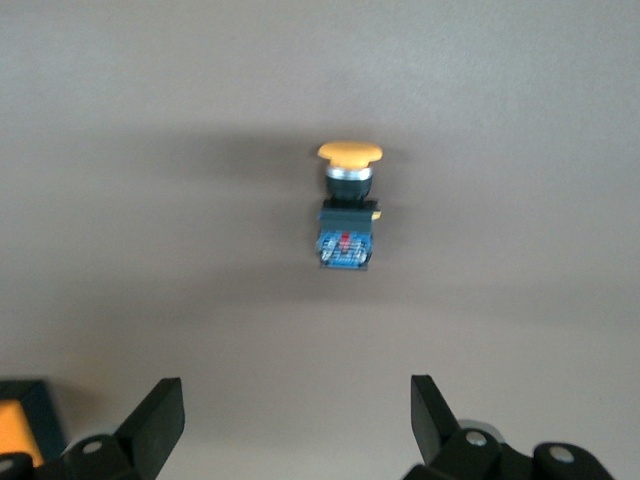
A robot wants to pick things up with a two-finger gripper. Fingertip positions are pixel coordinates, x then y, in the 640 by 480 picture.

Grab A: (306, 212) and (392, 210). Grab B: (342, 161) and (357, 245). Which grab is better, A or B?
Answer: A

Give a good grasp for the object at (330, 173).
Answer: [[306, 202], [394, 206]]

